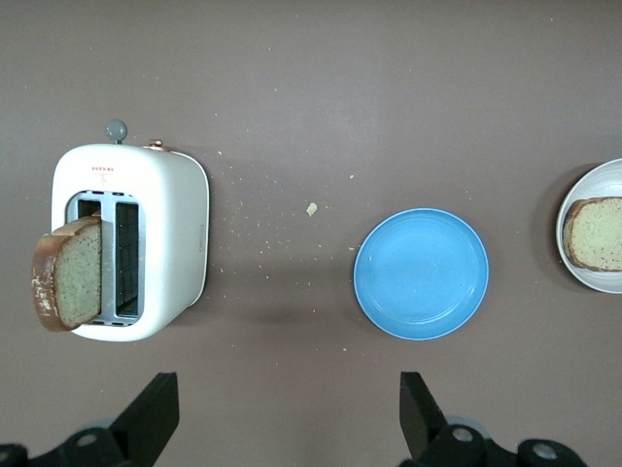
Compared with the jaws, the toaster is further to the left in the image.
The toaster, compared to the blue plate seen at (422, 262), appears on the left side in the image.
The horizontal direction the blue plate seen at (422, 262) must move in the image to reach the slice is left.
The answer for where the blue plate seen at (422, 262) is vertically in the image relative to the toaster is down.
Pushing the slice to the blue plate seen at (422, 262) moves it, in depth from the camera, farther
